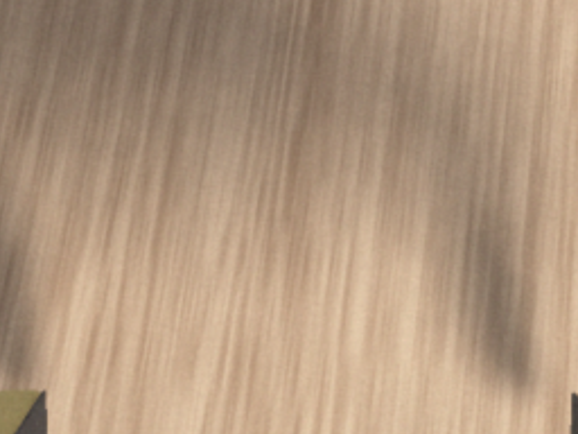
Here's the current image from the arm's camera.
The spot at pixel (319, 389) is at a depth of 20 cm.
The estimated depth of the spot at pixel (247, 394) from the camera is 20 cm.
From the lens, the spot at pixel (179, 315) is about 20 cm away.
